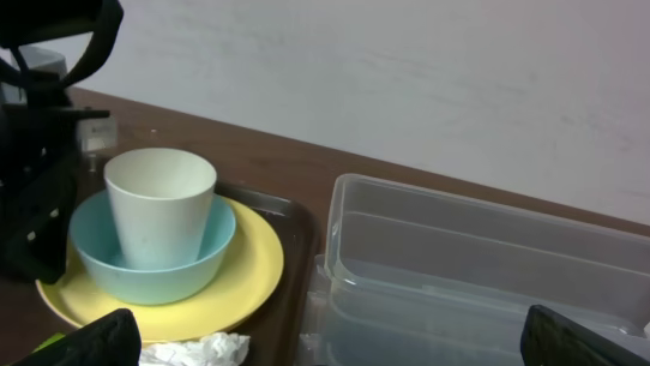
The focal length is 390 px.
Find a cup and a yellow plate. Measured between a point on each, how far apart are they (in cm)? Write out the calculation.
Cup: pixel (160, 179), depth: about 30.0 cm
Yellow plate: pixel (208, 313), depth: about 28.6 cm
Gap across the image: about 10.8 cm
Depth gap = 30.0 - 28.6 = 1.4 cm
Straight-line distance = sqrt(gap across the image^2 + depth gap^2) = sqrt(10.8^2 + 1.4^2) = 10.9 cm
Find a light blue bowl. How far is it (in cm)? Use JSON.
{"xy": [146, 287], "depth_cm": 27.2}
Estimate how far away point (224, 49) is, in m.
0.561
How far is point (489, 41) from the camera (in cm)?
51.2
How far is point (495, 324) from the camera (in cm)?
21.9
